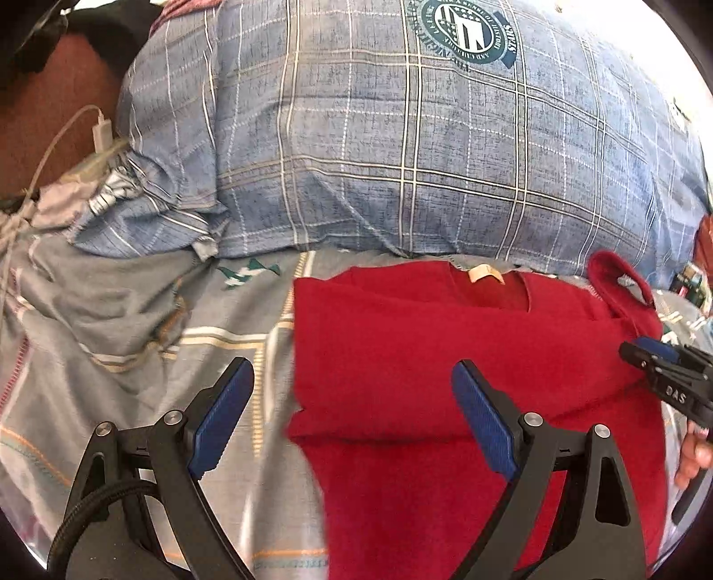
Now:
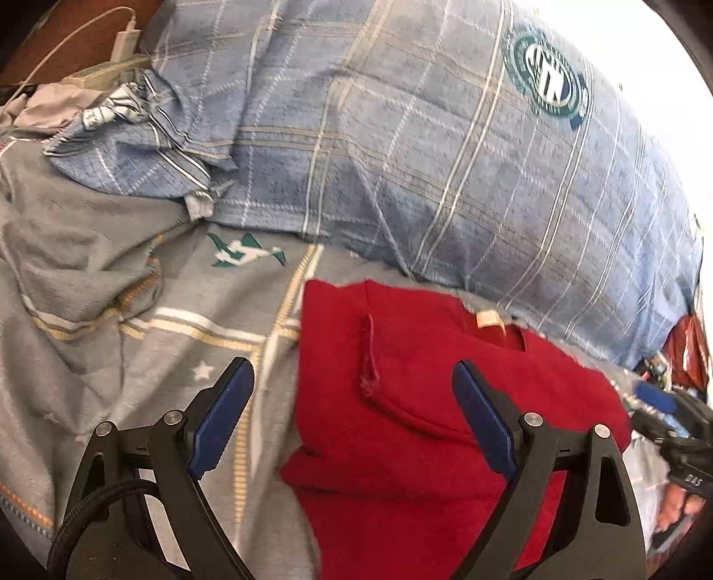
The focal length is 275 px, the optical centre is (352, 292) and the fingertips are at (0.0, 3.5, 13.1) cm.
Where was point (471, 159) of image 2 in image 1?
[416, 133]
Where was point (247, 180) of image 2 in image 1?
[238, 216]
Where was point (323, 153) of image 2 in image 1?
[288, 175]
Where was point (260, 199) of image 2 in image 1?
[254, 228]
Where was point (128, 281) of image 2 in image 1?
[159, 317]
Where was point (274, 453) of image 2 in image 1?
[280, 419]
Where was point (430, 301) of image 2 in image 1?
[418, 271]
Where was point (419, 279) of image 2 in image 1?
[411, 256]
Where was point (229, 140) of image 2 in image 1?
[212, 189]
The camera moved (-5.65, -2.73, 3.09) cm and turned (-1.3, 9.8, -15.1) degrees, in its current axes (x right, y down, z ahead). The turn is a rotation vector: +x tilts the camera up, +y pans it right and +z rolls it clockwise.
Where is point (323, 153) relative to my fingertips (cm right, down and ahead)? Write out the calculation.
Same point in image 1: (288, 175)
Lens distortion: small
Corrected for the turn = (288, 175) rotated by (1.3, -9.8, 15.1) degrees = (272, 142)
Parallax in x = 272 − 323 = -51 px
Pixels from centre = 272 − 352 = -80 px
Depth = (focal length × move right − pixels from centre × move ahead) ÷ parallax = (275 × (-5.65) − (-80) × 3.09) ÷ (-51) = (-1553.75 − (-247.2)) ÷ (-51) = -1306.55 ÷ (-51) = 25.6 cm
Right of the camera ≈ -3.0 cm
Down from the camera ≈ -14.3 cm
Offset = (right, down, depth) − fingertips = (-3.0, -14.3, 25.6) − (0.0, 3.5, 13.1) = (-3.0, -17.8, 12.5) cm
Would the fingertips close on that exact spot? no
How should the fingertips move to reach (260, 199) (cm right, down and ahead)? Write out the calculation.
Same point in image 1: (254, 228)
Lens distortion: small
Corrected for the turn = (254, 228) rotated by (1.3, -9.8, 15.1) degrees = (220, 185)
Parallax in x = 220 − 260 = -40 px
Pixels from centre = 220 − 352 = -132 px
Depth = (focal length × move right − pixels from centre × move ahead) ÷ parallax = (275 × (-5.65) − (-132) × 3.09) ÷ (-40) = (-1553.75 − (-407.88)) ÷ (-40) = -1145.87 ÷ (-40) = 28.6 cm
Right of the camera ≈ -10.3 cm
Down from the camera ≈ -10.5 cm
Offset = (right, down, depth) − fingertips = (-10.3, -10.5, 28.6) − (0.0, 3.5, 13.1) = (-10.3, -14.0, 15.5) cm
Would the fingertips close on that exact spot? no
